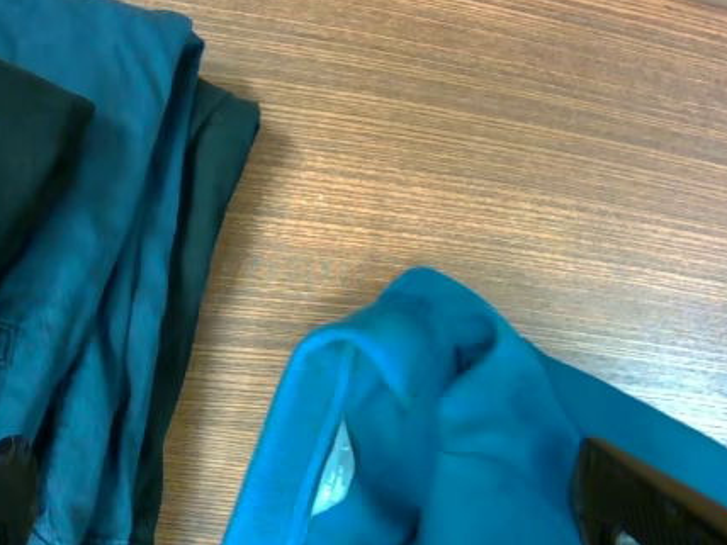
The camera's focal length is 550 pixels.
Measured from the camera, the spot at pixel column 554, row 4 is 0.33 m away.
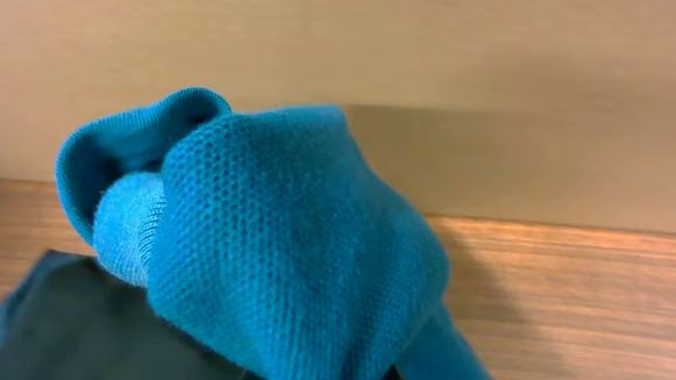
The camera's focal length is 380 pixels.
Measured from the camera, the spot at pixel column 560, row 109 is 0.24 m away.
